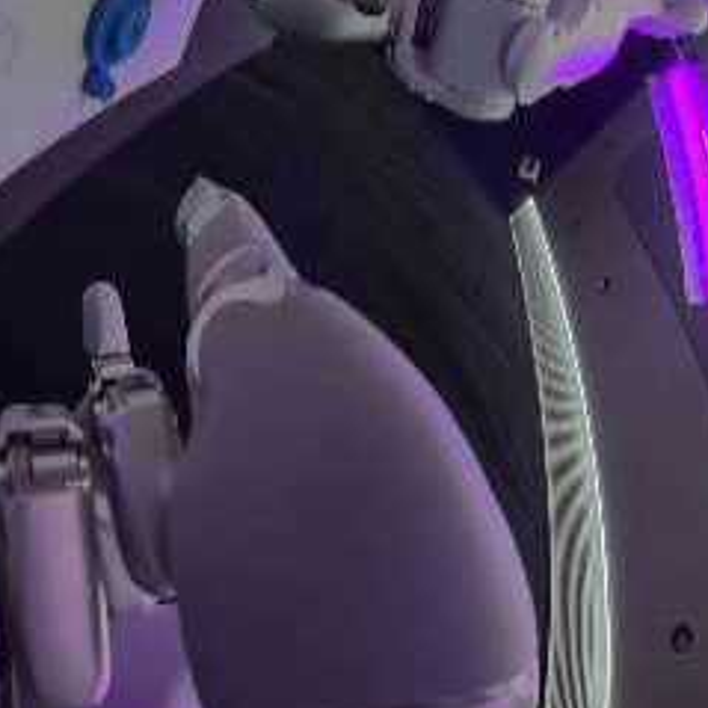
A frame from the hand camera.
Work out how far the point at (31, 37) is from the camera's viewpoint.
14.3 cm

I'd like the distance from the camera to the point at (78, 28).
17.8 cm

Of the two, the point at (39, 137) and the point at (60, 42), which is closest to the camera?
The point at (60, 42)

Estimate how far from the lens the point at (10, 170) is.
18.9 cm

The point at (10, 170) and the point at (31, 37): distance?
8.5 cm

